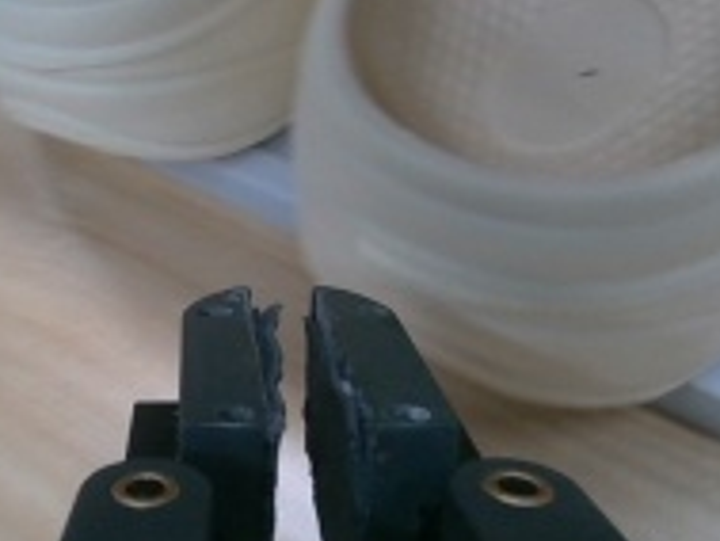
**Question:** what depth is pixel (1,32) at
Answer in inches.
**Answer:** Estimated at 6.0 inches.

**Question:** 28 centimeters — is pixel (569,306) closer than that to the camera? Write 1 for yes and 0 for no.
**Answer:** 1

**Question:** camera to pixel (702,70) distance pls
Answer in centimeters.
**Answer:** Roughly 14.3 centimeters from the viewpoint.

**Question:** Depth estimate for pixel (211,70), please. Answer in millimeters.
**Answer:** 158 millimeters or so.

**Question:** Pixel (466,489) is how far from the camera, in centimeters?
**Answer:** That's 7.0 centimeters.

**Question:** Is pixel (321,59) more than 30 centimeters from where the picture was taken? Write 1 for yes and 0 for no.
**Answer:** 0

